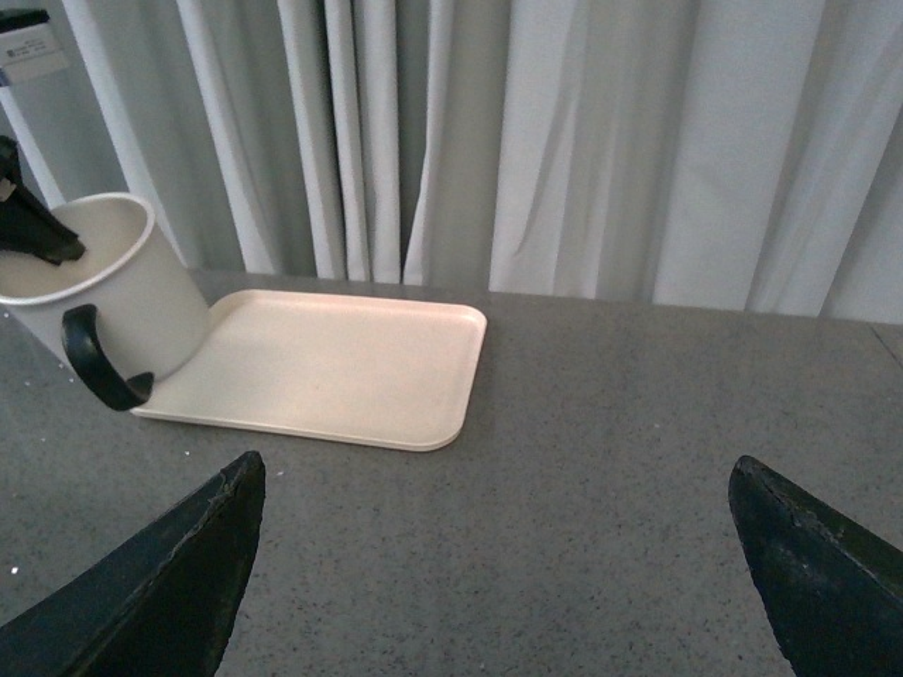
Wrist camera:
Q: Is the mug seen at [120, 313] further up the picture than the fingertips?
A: yes
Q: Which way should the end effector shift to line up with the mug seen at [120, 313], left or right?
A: left
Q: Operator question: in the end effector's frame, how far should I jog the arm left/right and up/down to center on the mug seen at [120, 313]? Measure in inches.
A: 10.4 left; 4.9 down
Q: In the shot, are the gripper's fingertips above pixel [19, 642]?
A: yes
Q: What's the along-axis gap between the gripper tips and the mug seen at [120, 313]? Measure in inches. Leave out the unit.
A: 12.0
